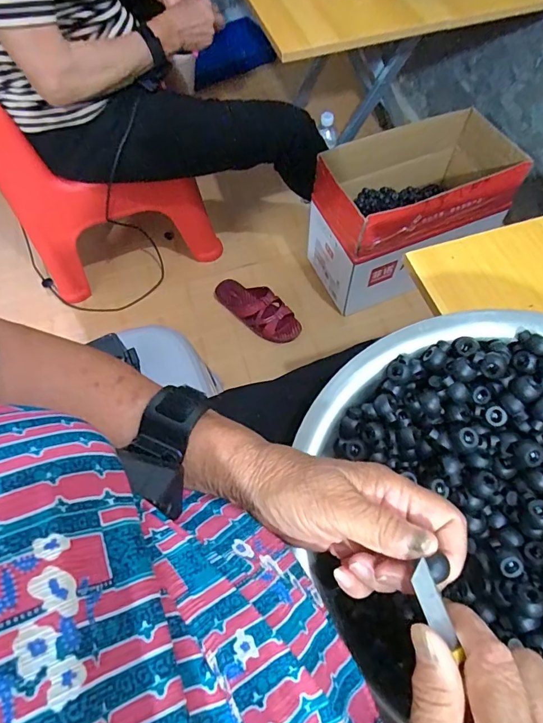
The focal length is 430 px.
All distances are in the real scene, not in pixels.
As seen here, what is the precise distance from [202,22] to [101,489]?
0.854m

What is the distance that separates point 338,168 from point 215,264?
1.314 feet

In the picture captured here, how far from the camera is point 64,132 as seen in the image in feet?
2.360

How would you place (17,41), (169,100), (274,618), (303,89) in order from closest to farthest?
1. (274,618)
2. (17,41)
3. (169,100)
4. (303,89)

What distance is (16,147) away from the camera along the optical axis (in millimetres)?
742

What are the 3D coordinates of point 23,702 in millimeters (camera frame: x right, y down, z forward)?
(-72, 98, 132)

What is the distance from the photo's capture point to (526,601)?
0.265m

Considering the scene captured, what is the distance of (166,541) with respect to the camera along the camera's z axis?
21.8cm

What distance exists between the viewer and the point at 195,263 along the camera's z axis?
43.66 inches

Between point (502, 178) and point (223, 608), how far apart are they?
90.1cm

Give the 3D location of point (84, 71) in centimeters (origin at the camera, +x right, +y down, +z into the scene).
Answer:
(-28.6, -44.5, 62.9)

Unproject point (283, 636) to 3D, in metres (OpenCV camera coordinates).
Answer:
(0.006, 0.132, 0.217)

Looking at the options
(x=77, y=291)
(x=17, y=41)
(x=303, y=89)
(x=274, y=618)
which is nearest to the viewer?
(x=274, y=618)

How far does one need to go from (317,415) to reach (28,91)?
2.334 feet

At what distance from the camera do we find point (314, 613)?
0.245m

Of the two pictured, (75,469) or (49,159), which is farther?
(49,159)

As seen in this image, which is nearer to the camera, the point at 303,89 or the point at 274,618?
the point at 274,618

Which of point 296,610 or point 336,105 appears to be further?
point 336,105

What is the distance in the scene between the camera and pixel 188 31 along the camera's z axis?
72.9 centimetres

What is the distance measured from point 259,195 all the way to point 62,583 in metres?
1.202

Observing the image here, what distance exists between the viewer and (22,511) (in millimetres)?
162

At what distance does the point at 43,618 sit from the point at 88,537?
31 mm

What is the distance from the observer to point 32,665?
0.450ft
